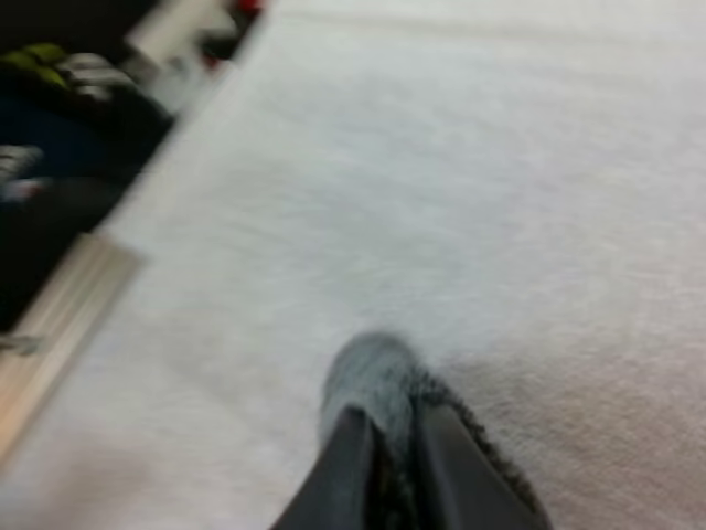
<question>camera to point 610,452 distance pls</question>
<answer>0.420 meters</answer>
<question>Estimate how far from the lens point 611,33 is.</question>
<answer>0.563 meters</answer>
<question>how far is point 157,112 from point 613,326 in real life</question>
<answer>0.550 meters</answer>
<question>Could you work out the distance between point 512,443 and point 610,452?</question>
<answer>0.060 meters</answer>
<question>Hey, which is nearer the camera, point 613,326 or point 419,254?</question>
<answer>point 613,326</answer>
<question>is the camera less than 1.3 meters away from point 264,460
Reply YES or NO.</question>
<answer>YES</answer>
